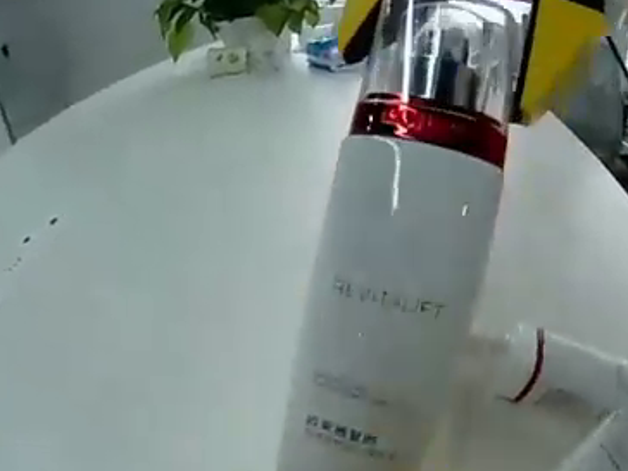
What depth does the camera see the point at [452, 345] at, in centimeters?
roughly 7.2 centimeters
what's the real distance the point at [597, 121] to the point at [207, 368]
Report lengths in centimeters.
roughly 133.1 centimeters
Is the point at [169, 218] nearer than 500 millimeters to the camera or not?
yes
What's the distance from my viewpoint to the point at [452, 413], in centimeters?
roughly 13.7 centimeters
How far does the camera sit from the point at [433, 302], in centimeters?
roughly 7.0 centimeters
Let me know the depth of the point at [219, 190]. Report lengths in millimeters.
roughly 296 millimeters
